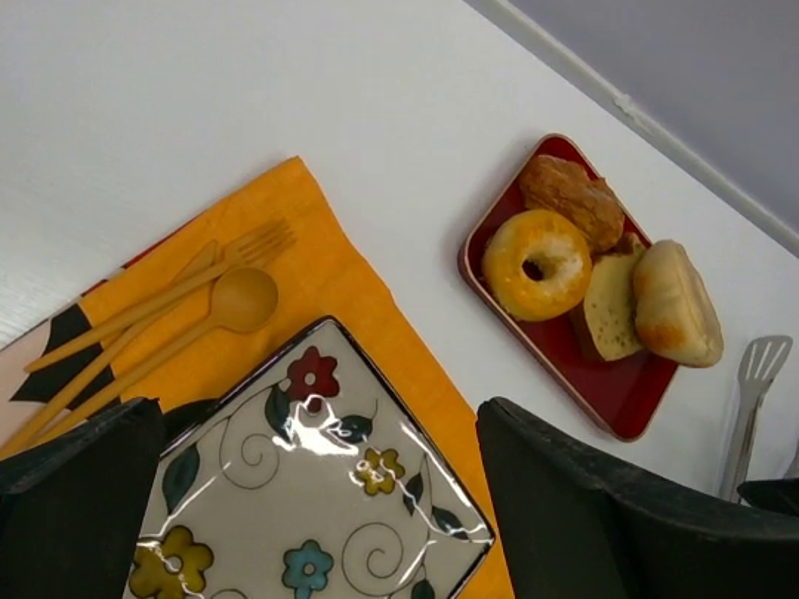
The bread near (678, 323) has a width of 2.3 inches.
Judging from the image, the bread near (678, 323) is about 3.9 inches long.
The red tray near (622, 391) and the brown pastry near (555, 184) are 7.4 inches apart.
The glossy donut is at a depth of 17.9 inches.
